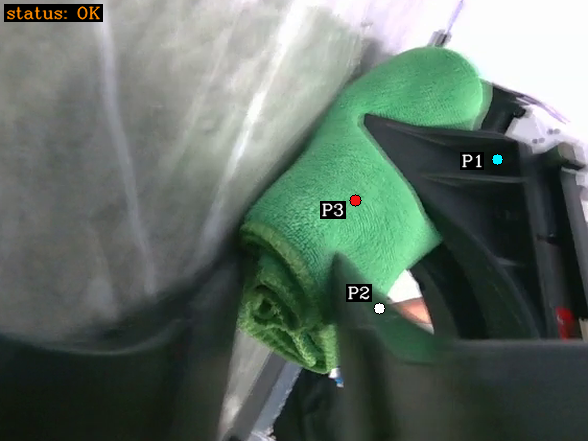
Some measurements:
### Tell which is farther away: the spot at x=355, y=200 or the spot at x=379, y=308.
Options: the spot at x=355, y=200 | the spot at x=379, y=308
the spot at x=355, y=200

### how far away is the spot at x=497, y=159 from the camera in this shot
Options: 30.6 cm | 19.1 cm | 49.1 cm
19.1 cm

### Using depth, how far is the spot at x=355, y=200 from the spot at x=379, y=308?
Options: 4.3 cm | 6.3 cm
6.3 cm

